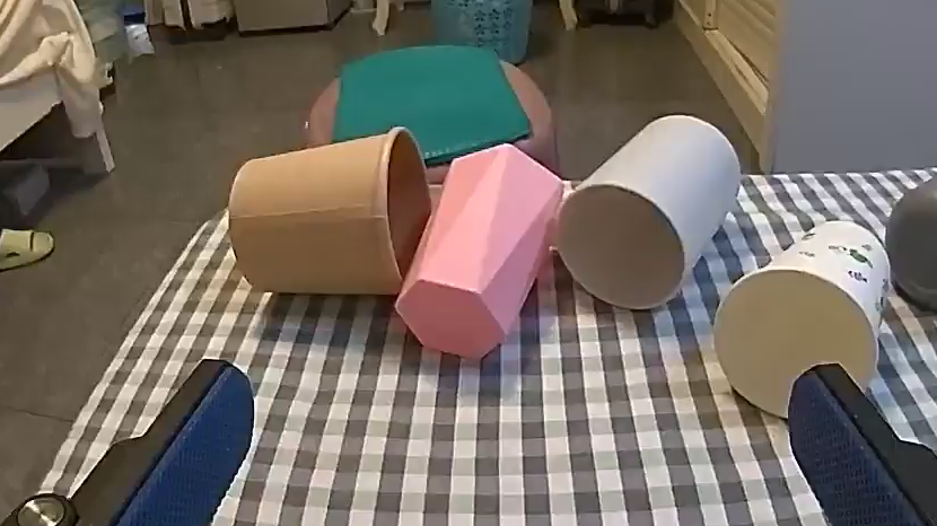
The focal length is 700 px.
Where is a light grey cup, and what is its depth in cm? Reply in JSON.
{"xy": [647, 210], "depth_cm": 31.2}
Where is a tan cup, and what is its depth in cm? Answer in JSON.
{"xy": [320, 221], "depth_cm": 31.6}
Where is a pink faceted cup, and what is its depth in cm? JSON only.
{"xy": [478, 266], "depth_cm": 30.1}
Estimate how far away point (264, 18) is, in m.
2.593
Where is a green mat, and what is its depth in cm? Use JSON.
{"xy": [432, 103], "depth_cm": 69.4}
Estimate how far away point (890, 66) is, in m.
1.347
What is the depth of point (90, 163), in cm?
155.9
